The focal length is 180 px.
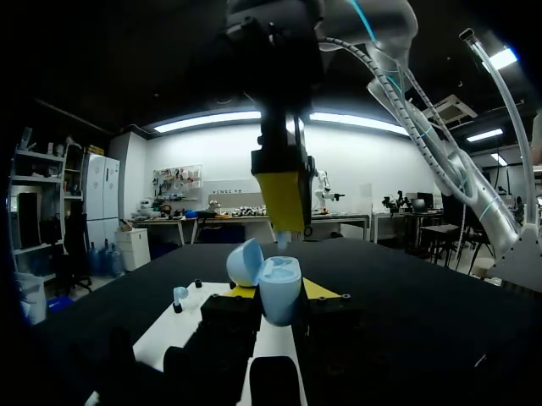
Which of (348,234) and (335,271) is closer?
(335,271)

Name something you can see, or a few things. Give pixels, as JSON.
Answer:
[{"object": "small pale earbud", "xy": [279, 242]}]

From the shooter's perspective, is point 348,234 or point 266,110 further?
point 348,234

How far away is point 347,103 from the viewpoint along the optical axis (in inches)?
104.37

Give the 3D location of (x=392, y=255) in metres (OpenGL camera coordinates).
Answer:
(0.290, -0.114, -0.403)

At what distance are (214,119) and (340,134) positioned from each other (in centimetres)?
238.3

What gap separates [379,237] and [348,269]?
3420 millimetres

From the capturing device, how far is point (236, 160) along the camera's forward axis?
3054 mm

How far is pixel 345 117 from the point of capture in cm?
274.3

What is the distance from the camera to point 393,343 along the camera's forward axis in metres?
0.116

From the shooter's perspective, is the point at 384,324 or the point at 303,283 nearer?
the point at 303,283

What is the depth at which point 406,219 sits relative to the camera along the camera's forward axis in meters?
3.117

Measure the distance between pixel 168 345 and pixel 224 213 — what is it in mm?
2835

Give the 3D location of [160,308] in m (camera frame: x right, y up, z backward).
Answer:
(-0.174, -0.135, -0.181)

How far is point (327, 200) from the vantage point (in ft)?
9.961

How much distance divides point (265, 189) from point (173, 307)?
0.198 m

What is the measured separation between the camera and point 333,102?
2.649m

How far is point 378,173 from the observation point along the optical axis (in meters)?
3.214
